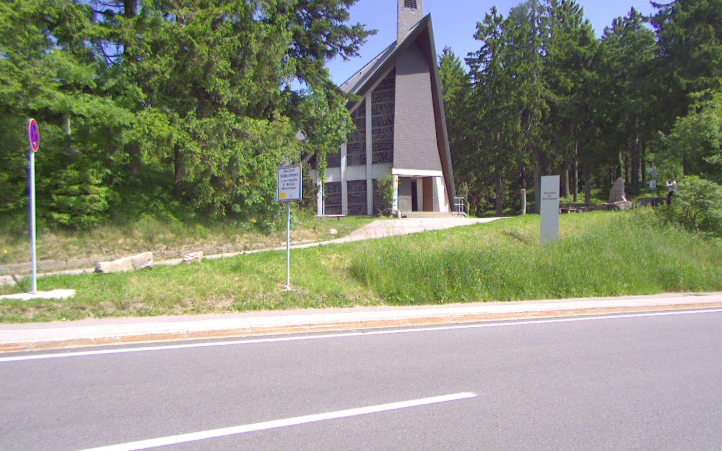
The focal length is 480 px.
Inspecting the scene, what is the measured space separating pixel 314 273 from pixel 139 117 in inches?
273

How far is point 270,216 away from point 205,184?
2.93 meters

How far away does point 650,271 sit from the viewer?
17092mm

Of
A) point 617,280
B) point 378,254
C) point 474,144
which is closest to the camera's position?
point 378,254

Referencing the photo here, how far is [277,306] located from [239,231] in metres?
8.03

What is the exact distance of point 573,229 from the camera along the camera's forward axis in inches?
703

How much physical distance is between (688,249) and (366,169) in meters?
20.6

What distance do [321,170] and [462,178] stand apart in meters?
24.7

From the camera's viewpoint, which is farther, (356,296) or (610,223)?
(610,223)

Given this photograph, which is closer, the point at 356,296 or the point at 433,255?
the point at 356,296

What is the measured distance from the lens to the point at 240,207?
1802 centimetres

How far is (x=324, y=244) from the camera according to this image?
14376 millimetres

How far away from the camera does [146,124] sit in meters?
14.0

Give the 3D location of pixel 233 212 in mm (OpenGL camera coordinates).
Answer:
(-4880, 493, -18088)

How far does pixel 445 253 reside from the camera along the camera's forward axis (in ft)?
43.8

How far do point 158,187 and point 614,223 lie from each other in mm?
18184

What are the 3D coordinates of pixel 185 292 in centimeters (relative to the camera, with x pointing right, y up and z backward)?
(-355, -131, -952)

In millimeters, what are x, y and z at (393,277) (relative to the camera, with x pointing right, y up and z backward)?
(792, -1258, -12007)

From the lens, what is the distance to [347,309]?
9516 millimetres

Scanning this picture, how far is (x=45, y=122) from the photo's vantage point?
47.1 feet

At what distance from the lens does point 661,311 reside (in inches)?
435

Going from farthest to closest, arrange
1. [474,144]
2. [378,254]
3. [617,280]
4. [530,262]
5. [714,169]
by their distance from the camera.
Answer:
[474,144] > [714,169] > [617,280] > [530,262] > [378,254]

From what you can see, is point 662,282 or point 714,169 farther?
point 714,169
